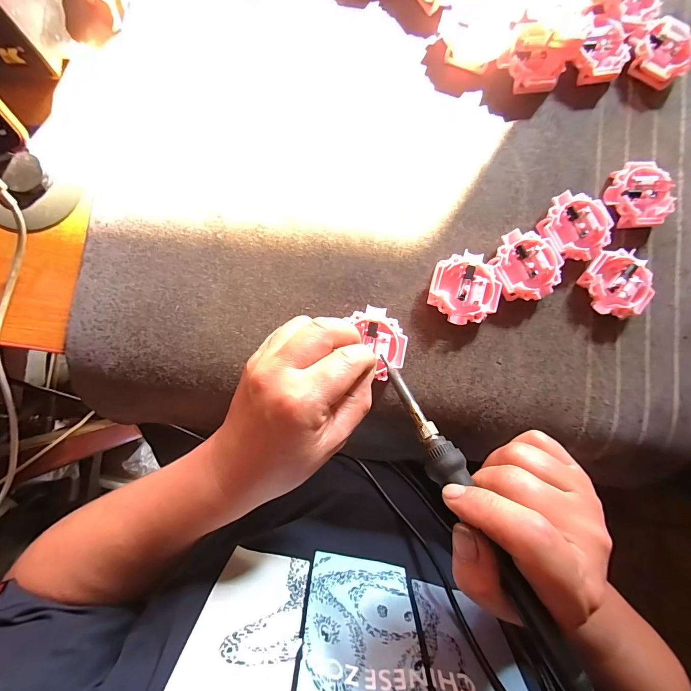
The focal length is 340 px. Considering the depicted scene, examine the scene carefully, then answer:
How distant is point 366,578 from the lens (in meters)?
0.279

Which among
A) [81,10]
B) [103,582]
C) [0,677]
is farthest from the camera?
[81,10]

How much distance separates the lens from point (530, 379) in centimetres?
26.9

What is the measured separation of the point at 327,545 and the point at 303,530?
2.5cm

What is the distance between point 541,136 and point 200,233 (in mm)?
292

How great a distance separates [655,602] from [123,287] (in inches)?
60.88

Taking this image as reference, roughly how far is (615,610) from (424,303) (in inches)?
10.46

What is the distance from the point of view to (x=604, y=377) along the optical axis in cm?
27.3

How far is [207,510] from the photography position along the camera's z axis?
214 millimetres

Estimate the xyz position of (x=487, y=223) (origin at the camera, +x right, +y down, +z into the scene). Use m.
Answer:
(0.116, -0.100, 0.277)

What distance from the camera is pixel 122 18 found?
276mm

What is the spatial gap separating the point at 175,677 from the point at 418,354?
0.236 metres

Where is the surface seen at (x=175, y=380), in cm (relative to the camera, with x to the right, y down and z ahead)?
(-12.8, 2.7, 25.6)

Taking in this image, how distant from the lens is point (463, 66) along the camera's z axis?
0.284 meters

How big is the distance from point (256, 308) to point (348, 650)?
0.783ft

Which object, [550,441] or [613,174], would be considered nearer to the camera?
[550,441]

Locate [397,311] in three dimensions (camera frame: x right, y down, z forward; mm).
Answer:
(40, -27, 267)

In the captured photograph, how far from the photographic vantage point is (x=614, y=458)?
290mm

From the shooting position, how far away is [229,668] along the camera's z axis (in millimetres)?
186

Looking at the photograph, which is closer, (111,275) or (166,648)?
(166,648)

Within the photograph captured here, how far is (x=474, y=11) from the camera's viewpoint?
278 mm

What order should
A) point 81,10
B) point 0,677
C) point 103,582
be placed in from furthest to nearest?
point 81,10 > point 103,582 > point 0,677
